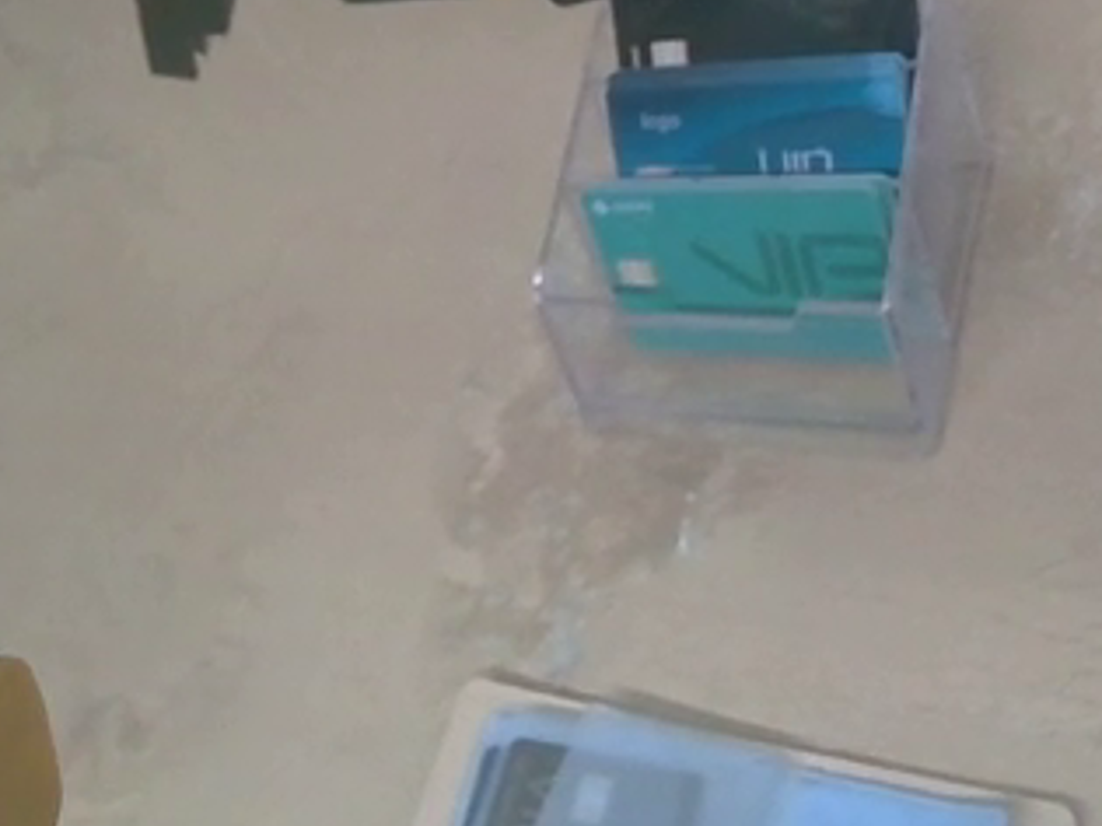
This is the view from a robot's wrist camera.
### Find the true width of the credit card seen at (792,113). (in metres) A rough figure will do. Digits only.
0.03

